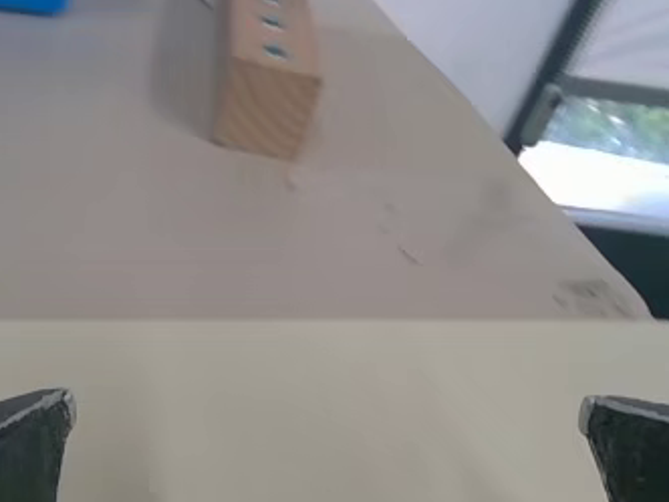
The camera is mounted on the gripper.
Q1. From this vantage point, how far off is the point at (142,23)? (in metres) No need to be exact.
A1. 0.37

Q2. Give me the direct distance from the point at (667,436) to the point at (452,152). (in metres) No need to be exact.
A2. 0.29

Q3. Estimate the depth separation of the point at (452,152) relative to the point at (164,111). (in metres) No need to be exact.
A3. 0.06

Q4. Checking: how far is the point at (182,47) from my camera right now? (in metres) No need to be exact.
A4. 0.36

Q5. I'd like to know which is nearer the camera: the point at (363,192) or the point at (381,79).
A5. point at (363,192)

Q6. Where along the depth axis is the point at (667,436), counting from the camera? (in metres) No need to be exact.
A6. 0.09

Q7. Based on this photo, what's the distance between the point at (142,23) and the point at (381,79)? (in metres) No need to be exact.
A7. 0.12

